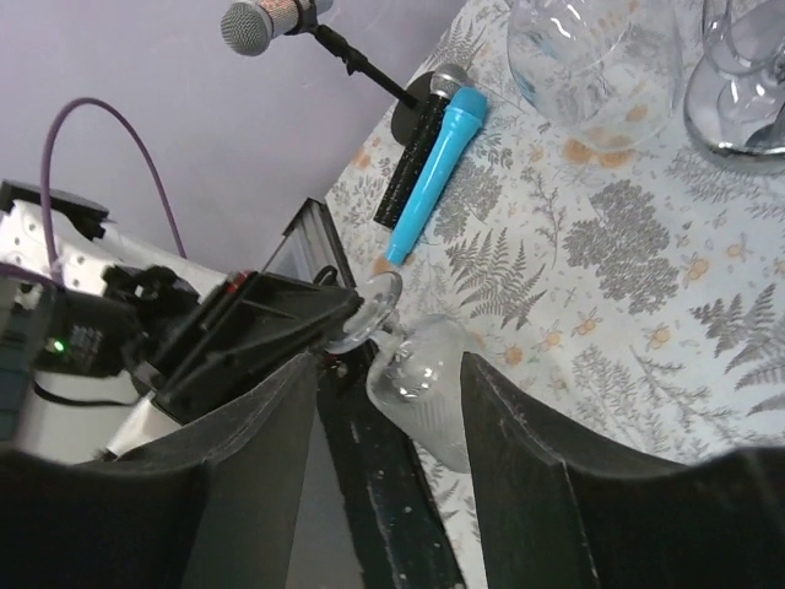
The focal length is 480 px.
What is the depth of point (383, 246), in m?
0.688
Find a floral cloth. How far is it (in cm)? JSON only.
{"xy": [617, 279], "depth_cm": 41.2}
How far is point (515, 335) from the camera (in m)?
0.475
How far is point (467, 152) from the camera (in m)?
0.609
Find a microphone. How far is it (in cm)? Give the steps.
Position in the image: (464, 115)
Endpoints: (391, 261), (476, 91)
Size in pixels = sqrt((476 - 391)^2 + (261 - 91)^2) = 190 px
Real size: about 23.2 cm
Distance = focal length * real size / size in pixels = 480 * 23.2 / 190 = 58.6 cm
